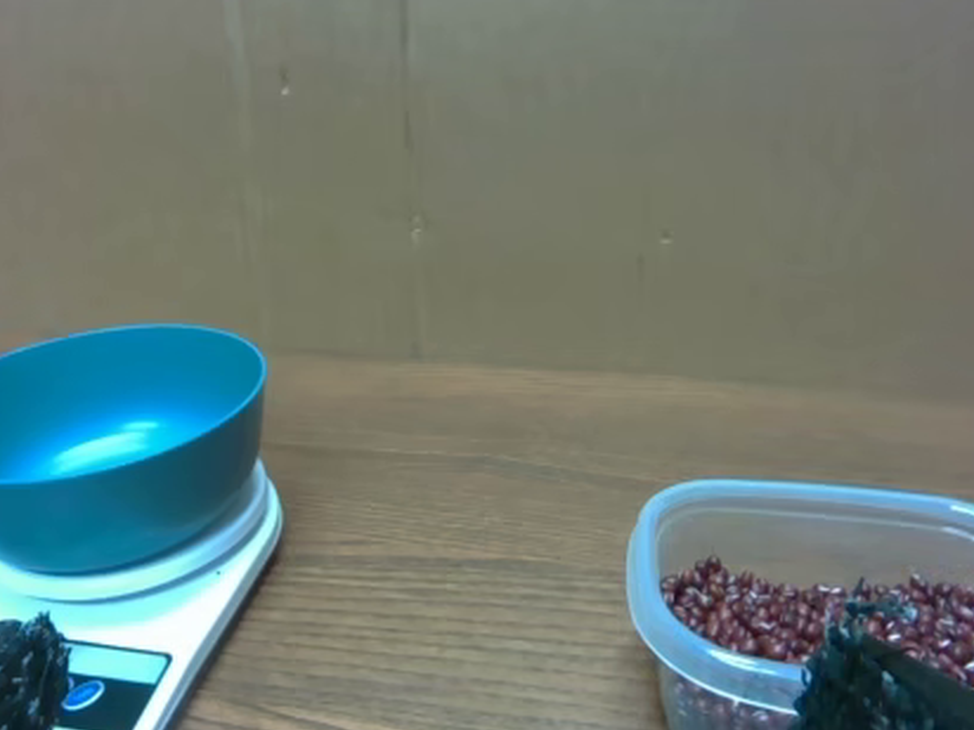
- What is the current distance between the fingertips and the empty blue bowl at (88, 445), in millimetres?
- Something like 397 millimetres.
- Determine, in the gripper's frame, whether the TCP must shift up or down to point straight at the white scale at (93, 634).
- To aim directly at the white scale at (93, 634), the end effector must shift, in its own frame, down.
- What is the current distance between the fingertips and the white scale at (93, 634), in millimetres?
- Something like 293 millimetres.
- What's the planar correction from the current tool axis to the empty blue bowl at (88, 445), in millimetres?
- Move the gripper 203 millimetres to the left and 144 millimetres down.
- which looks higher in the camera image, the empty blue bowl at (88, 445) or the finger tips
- The empty blue bowl at (88, 445) is higher in the camera image.
